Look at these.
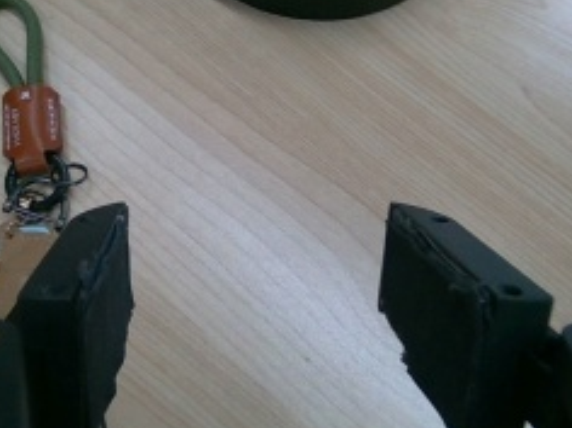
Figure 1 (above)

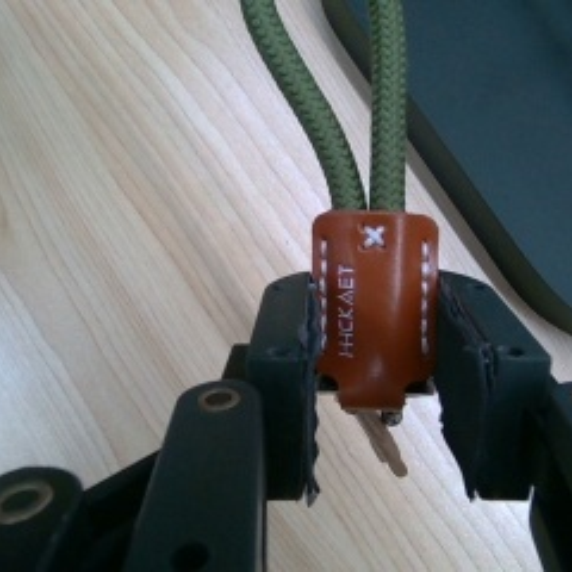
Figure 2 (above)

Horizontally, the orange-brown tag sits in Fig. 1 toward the left.
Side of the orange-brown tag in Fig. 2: right.
